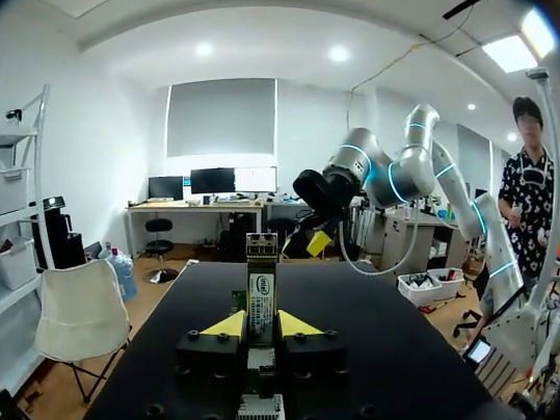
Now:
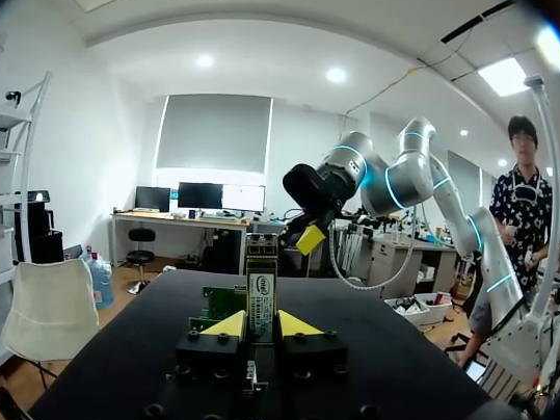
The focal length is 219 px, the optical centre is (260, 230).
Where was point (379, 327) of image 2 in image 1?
[384, 310]
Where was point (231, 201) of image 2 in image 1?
[243, 183]
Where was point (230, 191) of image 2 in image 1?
[242, 174]
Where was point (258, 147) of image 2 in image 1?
[266, 128]
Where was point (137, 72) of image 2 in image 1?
[137, 67]
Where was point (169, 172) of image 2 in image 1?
[180, 160]
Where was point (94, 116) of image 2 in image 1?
[98, 116]
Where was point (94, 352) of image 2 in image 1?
[137, 350]
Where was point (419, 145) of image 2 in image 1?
[421, 138]
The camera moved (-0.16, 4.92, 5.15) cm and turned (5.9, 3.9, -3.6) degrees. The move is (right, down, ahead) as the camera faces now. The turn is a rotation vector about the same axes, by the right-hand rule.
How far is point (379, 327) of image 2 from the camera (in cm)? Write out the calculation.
Match in image 1: (384, 310)
Lens distortion: too large to triangulate
Depth by eye ≈ 41.5 cm
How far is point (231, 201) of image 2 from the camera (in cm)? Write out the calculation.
Match in image 1: (243, 183)
Lens distortion: small
Corrected for the turn = (243, 183) rotated by (-5.9, -3.9, 3.6) degrees = (231, 204)
Shift in y = 204 - 201 = 3 px, too small to triangulate
Depth by eye ≈ 289.5 cm
